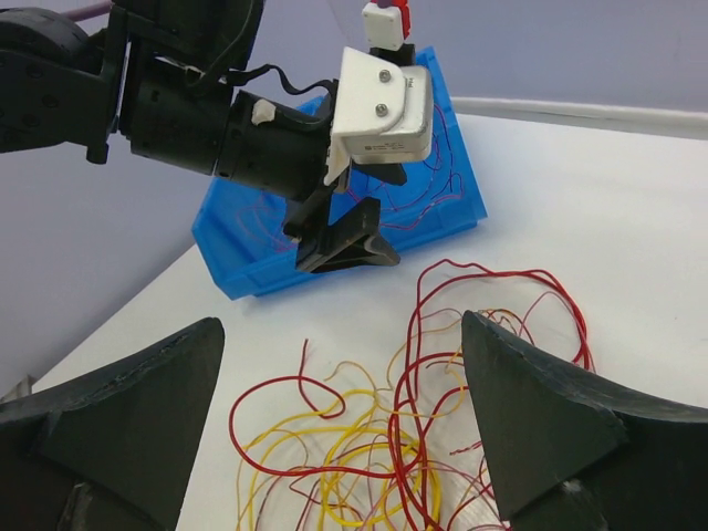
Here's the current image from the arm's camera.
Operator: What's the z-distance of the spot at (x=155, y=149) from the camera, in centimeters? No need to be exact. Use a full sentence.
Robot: The spot at (x=155, y=149) sits 25 cm from the camera.
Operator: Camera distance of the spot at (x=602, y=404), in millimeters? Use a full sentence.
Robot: From where the picture was taken, the spot at (x=602, y=404) is about 72 mm away.
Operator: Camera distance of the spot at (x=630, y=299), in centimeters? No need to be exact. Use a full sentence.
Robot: Relative to the camera, the spot at (x=630, y=299) sits at a depth of 33 cm.
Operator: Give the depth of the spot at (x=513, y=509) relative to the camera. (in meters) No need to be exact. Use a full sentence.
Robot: The camera sees the spot at (x=513, y=509) at a depth of 0.10 m.
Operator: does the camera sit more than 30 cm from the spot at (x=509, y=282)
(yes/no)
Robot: Yes
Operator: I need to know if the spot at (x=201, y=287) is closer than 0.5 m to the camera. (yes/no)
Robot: No
